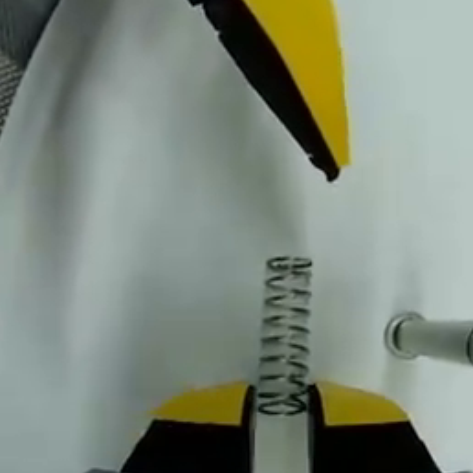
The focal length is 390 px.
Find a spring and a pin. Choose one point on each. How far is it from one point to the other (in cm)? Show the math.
Spring: pixel (288, 316), depth ≈ 12.2 cm
Pin: pixel (453, 340), depth ≈ 7.9 cm
Gap in the image plane ≈ 3.6 cm
Depth gap = 12.2 - 7.9 = 4.3 cm
Total distance = √(gap in the image plane² + depth gap²) = √(3.6² + 4.3²) = 5.6 cm
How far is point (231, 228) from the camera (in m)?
0.137
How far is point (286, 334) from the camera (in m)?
0.120
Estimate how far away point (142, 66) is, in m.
0.156
